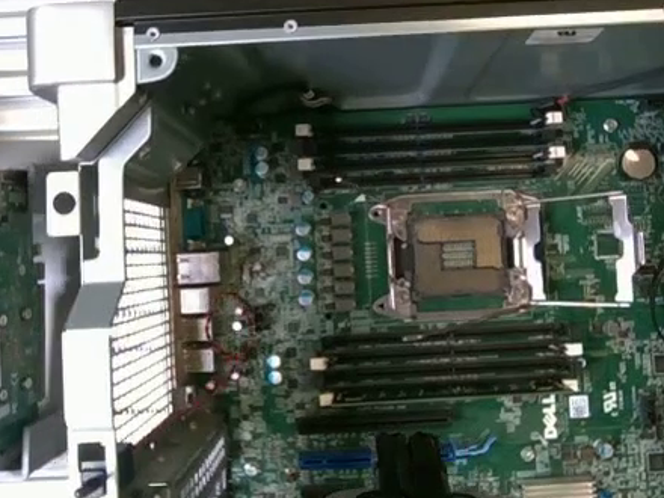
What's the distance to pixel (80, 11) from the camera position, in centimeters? 21.3 centimeters.
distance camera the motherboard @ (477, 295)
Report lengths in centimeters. 35.4 centimeters.
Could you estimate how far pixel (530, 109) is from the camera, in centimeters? 35.2 centimeters.
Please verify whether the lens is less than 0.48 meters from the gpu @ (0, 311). Yes.
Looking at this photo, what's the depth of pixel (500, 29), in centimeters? 21.1 centimeters.
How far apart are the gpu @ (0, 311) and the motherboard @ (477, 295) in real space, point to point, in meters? 0.268 meters.
